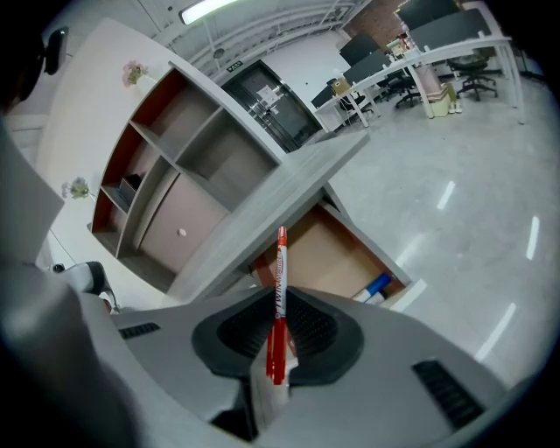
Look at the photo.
> Let me check the distance from the spot at (295, 268) to the spot at (302, 105). Give it in meters.
3.64 m
> Checking: how far is the spot at (168, 150) from my camera right now? Give it in meters.
0.33 m
> The spot at (302, 115) is how far from the spot at (168, 150)? Give it in meters.
3.34 m
> Distance between the spot at (374, 115) and the spot at (266, 107) please
Give it in meters.
2.29 m
> From where this photo was taken, how far away is the spot at (266, 107)? Give it in meters.
2.38 m
> The spot at (295, 268) or the spot at (374, 115): which one is nearer the camera?
the spot at (295, 268)
